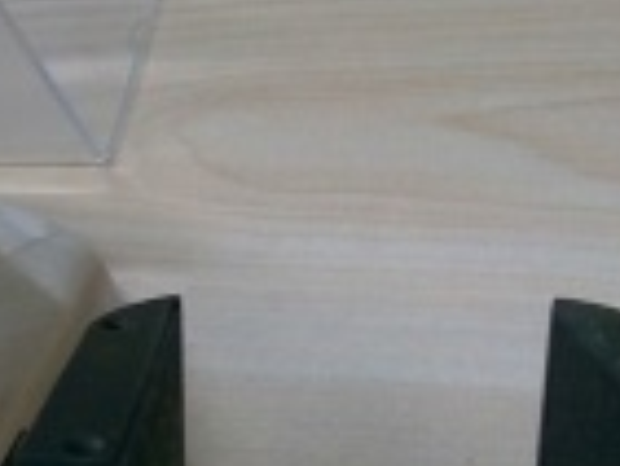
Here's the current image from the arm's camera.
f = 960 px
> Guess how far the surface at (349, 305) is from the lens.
I'd say 21.5 centimetres.
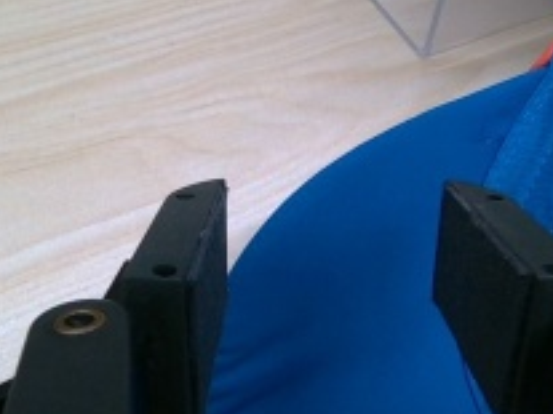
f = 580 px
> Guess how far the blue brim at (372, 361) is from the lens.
I'd say 13.3 centimetres.
